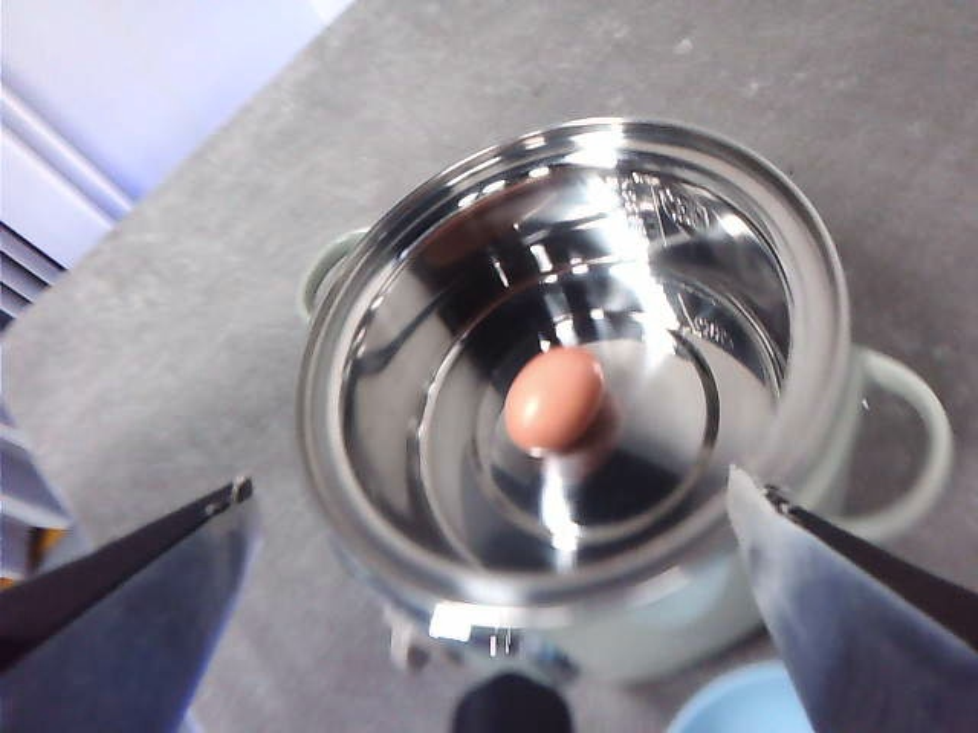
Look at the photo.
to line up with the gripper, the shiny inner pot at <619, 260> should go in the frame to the left.
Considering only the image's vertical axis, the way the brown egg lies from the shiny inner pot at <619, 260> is down.
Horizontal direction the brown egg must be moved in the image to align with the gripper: left.
